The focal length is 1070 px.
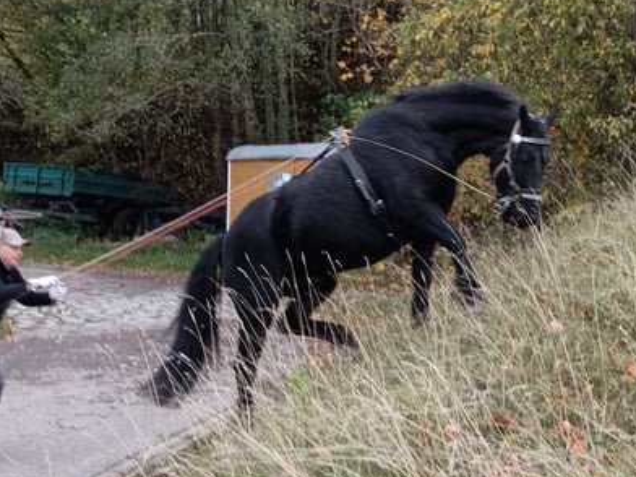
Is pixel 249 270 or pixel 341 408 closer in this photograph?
pixel 341 408

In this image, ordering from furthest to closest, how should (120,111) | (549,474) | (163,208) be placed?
1. (163,208)
2. (120,111)
3. (549,474)

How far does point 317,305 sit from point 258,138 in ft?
53.1

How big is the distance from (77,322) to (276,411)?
28.1 feet

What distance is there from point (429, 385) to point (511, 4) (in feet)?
22.2

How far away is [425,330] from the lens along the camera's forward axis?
6.56 meters

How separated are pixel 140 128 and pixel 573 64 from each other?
1557 cm

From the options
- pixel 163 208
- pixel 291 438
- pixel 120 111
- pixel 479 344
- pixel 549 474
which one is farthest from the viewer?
pixel 163 208

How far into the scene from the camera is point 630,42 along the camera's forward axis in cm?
1080

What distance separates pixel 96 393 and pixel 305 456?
4673 mm

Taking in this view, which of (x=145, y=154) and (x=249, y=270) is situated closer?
(x=249, y=270)

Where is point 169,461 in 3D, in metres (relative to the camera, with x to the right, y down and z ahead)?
(-0.85, 1.27, 6.22)

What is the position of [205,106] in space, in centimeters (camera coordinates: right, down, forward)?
(-252, -295, 2369)

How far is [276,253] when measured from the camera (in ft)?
21.6

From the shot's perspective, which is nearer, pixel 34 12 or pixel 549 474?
pixel 549 474

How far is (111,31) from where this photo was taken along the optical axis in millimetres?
22546

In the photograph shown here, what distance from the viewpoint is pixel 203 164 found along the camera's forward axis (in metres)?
26.2

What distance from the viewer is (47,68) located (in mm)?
26151

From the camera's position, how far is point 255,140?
22.4 m

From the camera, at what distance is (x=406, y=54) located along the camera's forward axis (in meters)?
14.6

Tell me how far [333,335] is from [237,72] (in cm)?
1513

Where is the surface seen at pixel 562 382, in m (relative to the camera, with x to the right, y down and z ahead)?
(1.18, 0.69, 5.30)

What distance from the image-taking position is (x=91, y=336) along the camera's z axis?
12.5 m
